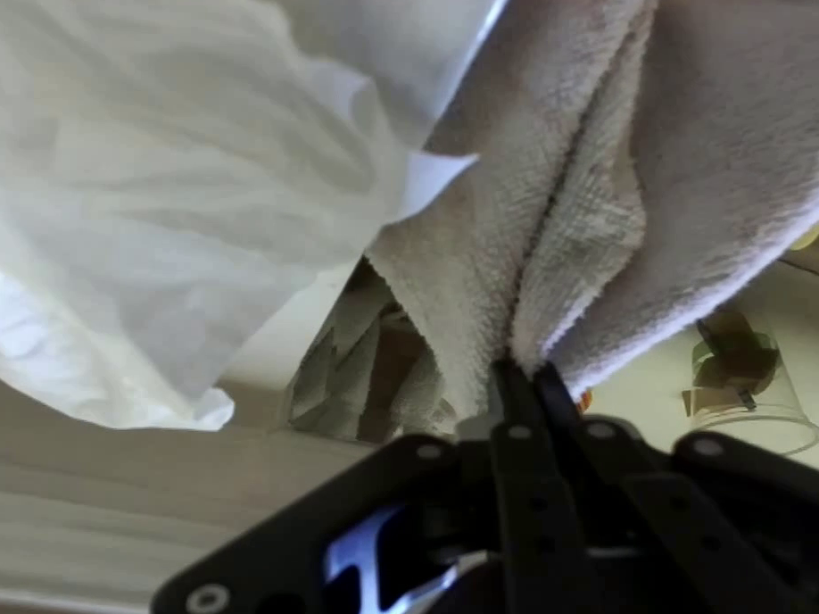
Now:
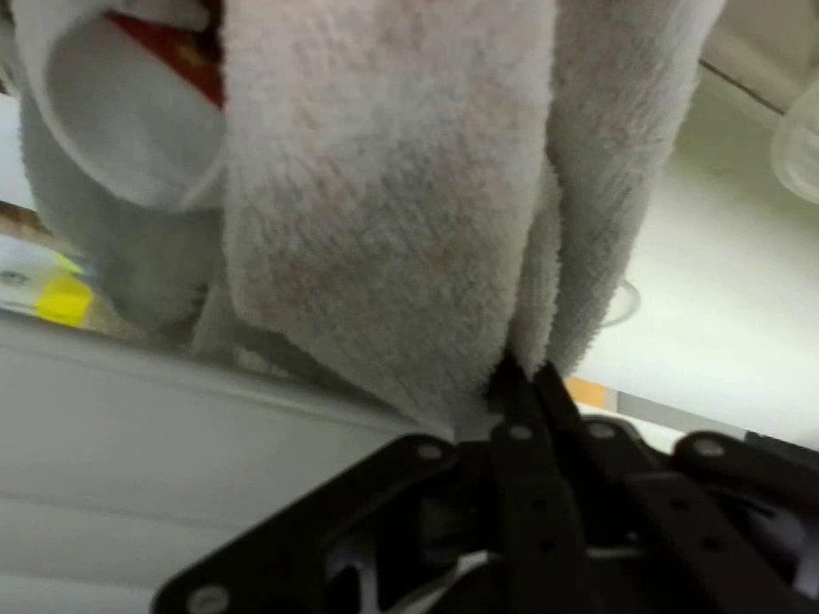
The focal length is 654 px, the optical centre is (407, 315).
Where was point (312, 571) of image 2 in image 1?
on the gripper
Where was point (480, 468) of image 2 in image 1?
on the gripper
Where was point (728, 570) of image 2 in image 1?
on the gripper
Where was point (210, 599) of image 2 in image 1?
on the gripper
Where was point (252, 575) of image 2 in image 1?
on the gripper
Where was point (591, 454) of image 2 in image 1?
on the gripper
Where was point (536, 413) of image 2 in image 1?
on the gripper
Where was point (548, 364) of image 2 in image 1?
on the gripper
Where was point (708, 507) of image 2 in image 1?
on the gripper
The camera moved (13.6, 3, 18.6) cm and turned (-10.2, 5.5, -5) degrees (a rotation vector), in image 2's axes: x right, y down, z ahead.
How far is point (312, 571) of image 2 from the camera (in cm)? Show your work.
Match in image 1: it moves with the camera, so can't triangulate
Depth ≈ 9.1 cm
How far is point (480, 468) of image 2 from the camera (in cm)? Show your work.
Match in image 1: it moves with the camera, so can't triangulate
Depth ≈ 12.4 cm
